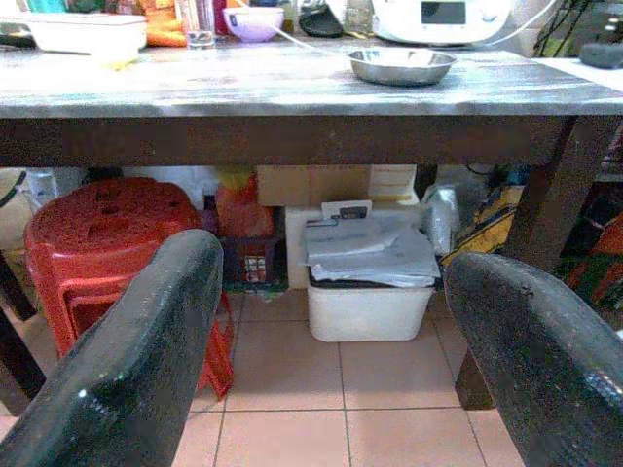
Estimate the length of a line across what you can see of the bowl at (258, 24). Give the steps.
True size ~ 11.9 cm
Endpoints: (227, 24), (280, 24)
Size in the image = 280 - 227 = 53 px
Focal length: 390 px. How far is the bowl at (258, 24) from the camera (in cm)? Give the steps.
Depth = focal length * true size / size in the image = 390 * 11.9 / 53 = 87.6 cm
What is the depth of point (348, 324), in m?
1.044
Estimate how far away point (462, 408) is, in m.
0.924
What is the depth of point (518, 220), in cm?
65.6
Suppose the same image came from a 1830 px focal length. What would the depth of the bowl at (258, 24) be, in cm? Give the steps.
Depth = focal length * true size / size in the image = 1830 * 11.9 / 53 = 410.9 cm
